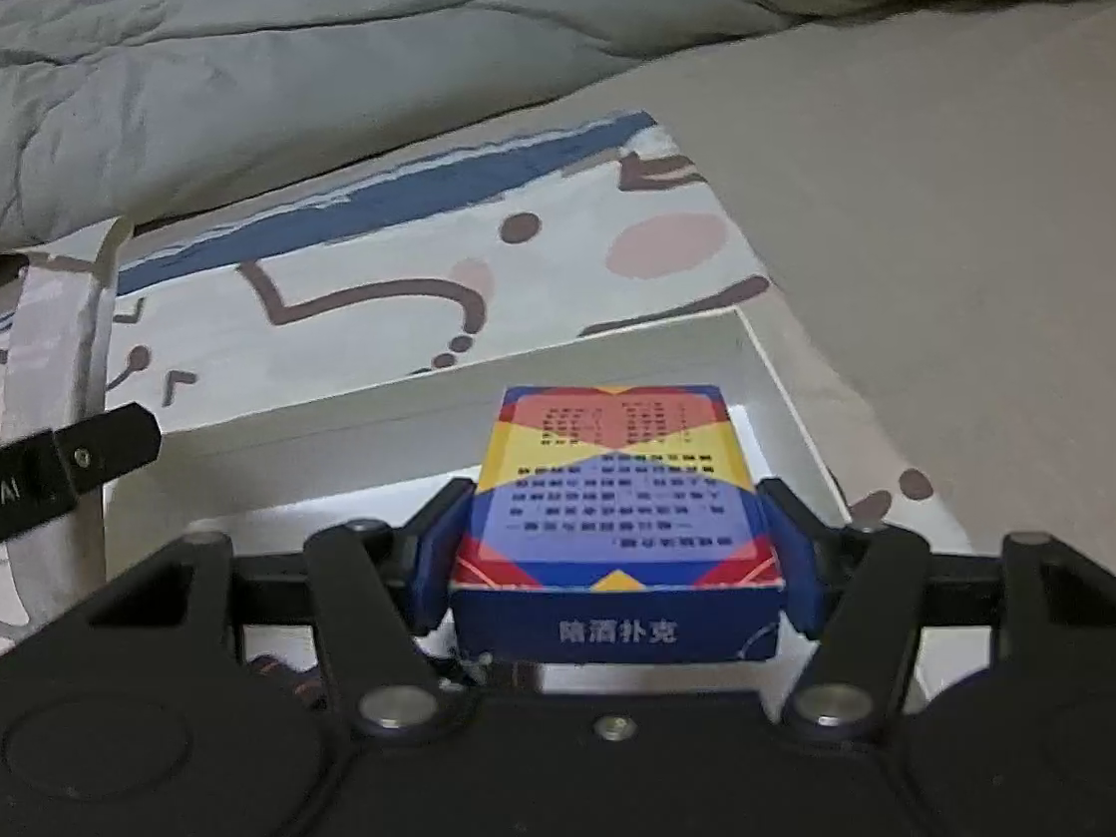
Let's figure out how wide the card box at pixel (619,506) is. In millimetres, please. Around 50 millimetres across.
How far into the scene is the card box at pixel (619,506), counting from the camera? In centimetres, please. Maybe 12.4 centimetres.
